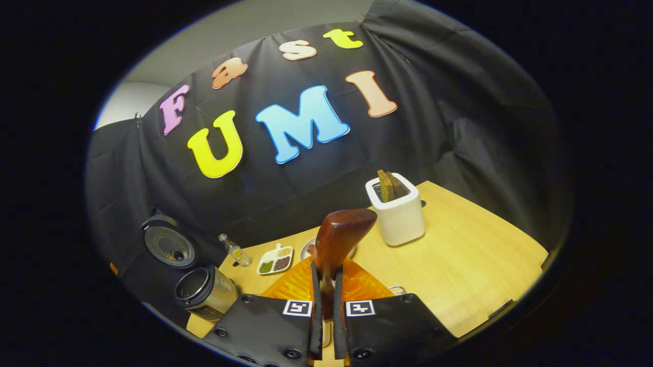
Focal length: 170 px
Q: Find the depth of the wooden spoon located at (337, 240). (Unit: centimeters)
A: 8.7
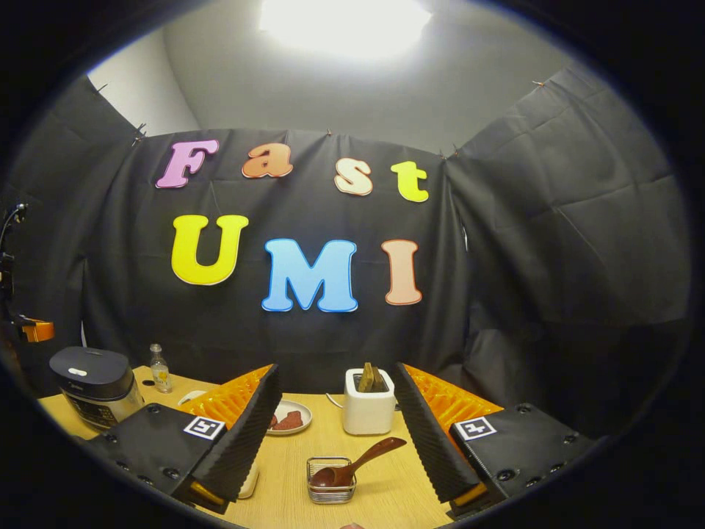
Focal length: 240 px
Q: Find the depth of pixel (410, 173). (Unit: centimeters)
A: 112.5
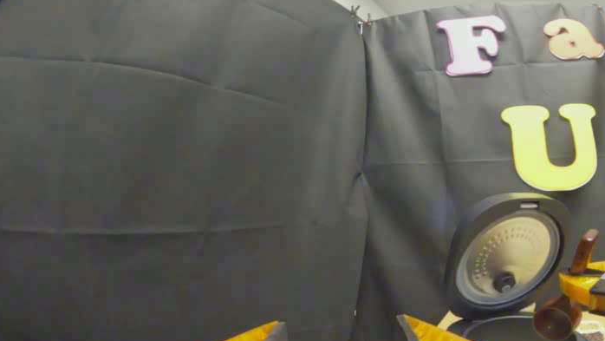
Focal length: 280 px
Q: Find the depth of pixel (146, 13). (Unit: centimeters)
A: 56.9
